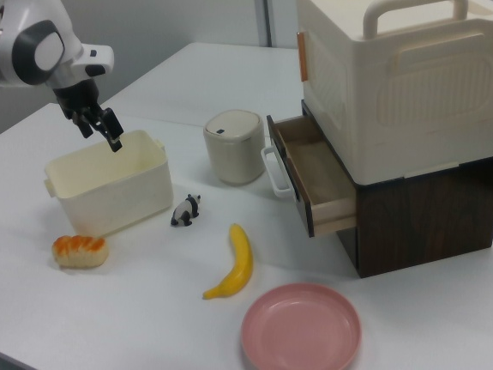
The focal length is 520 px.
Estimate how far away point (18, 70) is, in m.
0.786
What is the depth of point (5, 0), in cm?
81.1
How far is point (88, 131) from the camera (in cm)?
108.9
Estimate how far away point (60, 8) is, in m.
0.860
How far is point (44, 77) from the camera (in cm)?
82.5
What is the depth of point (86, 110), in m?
0.985
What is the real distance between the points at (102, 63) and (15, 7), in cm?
16.6
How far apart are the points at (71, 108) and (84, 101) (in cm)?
2.8
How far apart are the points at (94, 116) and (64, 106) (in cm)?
5.6
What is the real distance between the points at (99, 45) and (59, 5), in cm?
11.0
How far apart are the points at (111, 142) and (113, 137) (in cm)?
3.5
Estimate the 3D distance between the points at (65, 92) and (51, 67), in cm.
11.7
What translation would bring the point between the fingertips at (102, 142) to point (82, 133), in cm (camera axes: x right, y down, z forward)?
-4.3, -1.8, 0.7
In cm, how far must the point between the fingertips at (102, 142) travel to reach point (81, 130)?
4.9
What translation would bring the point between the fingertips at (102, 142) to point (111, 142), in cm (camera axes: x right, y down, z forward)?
3.1, 0.2, -4.8
